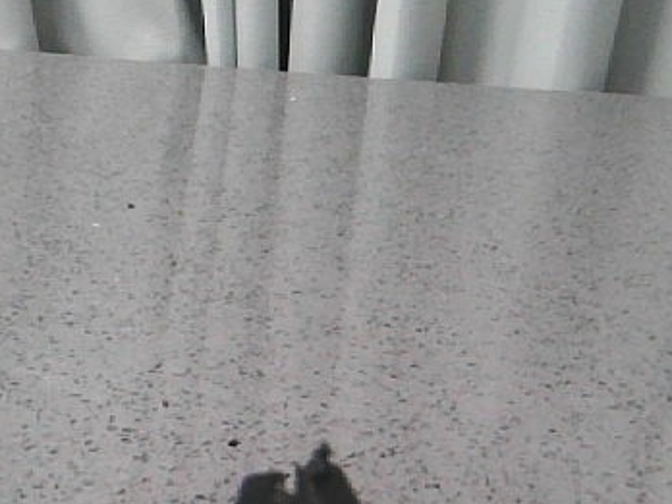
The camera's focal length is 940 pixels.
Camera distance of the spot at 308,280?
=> 0.359m
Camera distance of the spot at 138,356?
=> 0.299m
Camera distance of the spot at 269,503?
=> 0.101m
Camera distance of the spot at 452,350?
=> 0.319m
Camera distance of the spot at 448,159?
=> 0.506m
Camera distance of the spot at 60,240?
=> 0.373m
